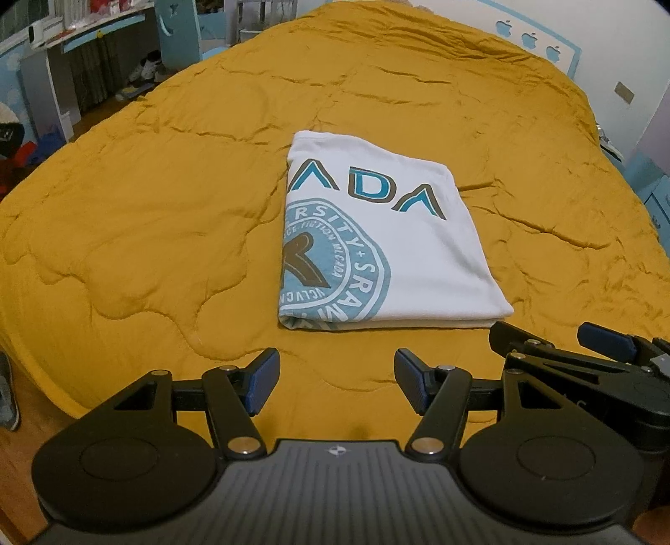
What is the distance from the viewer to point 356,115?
0.641 m

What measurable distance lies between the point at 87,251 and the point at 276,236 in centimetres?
29.2

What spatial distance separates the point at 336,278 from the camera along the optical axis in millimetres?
345

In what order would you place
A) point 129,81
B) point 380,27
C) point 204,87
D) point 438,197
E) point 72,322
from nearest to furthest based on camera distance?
point 72,322, point 438,197, point 204,87, point 380,27, point 129,81

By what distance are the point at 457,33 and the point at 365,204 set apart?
142.5 cm

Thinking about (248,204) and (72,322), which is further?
(248,204)

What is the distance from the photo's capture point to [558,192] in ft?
2.007

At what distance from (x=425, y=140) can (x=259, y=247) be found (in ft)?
1.484

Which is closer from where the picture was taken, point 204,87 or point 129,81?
point 204,87

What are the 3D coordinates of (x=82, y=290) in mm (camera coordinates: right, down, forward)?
(-342, 14, 324)

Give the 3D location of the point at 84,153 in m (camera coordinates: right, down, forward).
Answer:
(-0.525, -0.264, 0.459)

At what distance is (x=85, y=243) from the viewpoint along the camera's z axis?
14.19 inches

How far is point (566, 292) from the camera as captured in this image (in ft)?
1.451

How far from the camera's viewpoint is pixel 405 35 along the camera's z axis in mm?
1132

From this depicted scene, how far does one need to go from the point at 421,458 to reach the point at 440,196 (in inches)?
17.47

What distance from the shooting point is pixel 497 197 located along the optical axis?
0.555m

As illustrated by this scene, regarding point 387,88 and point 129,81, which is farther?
point 129,81

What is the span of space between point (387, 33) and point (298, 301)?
1.453 meters

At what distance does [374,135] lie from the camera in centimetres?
60.4

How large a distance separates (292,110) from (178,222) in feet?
1.245

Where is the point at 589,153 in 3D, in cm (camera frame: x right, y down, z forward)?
(95.3, -47.2, 81.1)

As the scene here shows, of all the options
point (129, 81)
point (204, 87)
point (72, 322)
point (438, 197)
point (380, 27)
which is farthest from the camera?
point (129, 81)

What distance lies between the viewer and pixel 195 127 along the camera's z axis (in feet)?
1.786
